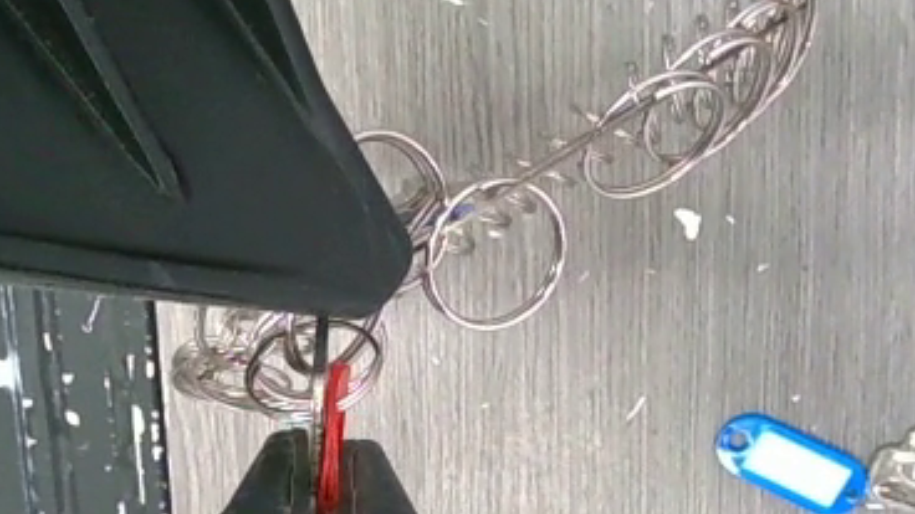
(1) What would you say the width of the blue-tagged key seen at (764, 453) is, in millimeters? Answer in a sentence.
Solution: For the blue-tagged key seen at (764, 453), the width is 22 millimeters.
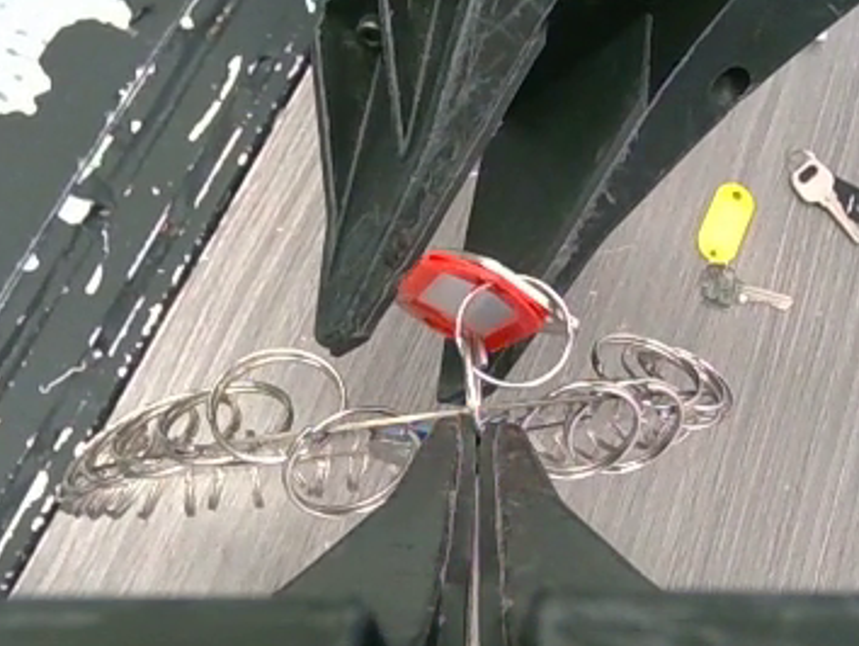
(2) What would you say the width of the red-tagged key seen at (508, 312) is, in millimeters? Answer in a sentence.
Solution: For the red-tagged key seen at (508, 312), the width is 13 millimeters.
